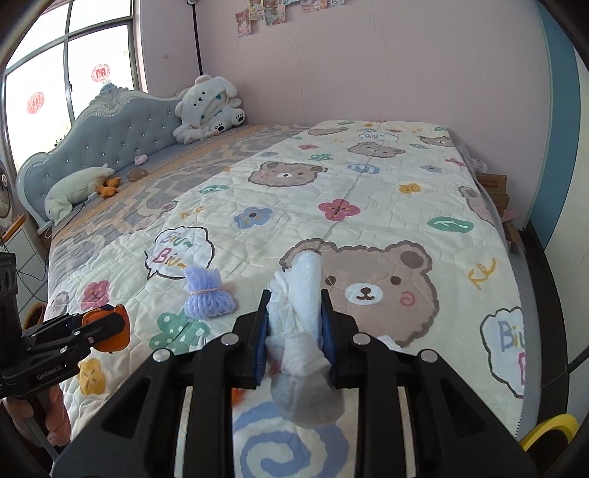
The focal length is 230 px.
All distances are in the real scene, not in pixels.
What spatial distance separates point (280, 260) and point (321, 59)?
5.150 ft

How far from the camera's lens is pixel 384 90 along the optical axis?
114.4 centimetres

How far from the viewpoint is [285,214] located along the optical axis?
456mm

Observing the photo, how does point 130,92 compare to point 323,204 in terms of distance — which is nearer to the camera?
point 323,204

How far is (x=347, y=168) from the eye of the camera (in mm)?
649

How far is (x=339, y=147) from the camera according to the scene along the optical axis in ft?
2.867

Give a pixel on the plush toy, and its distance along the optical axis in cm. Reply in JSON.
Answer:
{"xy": [208, 107], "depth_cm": 159.5}

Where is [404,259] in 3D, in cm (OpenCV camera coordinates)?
(16.2, 3.1, 31.0)

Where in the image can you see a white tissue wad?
(300, 324)

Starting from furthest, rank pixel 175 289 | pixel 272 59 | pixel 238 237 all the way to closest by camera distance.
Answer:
pixel 272 59
pixel 238 237
pixel 175 289

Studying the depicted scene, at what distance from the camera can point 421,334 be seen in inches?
8.32

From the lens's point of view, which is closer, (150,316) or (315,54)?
(150,316)

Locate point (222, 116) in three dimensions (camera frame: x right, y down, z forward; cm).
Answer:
(-65.6, -108.2, 172.1)

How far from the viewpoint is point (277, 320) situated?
0.311 feet

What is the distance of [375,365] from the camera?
2.38 inches

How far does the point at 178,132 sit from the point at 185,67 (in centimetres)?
80.9

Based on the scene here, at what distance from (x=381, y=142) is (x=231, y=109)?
1468mm

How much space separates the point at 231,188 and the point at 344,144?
559mm

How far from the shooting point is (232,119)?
69.14 inches

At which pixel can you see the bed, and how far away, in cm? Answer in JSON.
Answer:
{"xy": [368, 206], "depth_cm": 45.3}
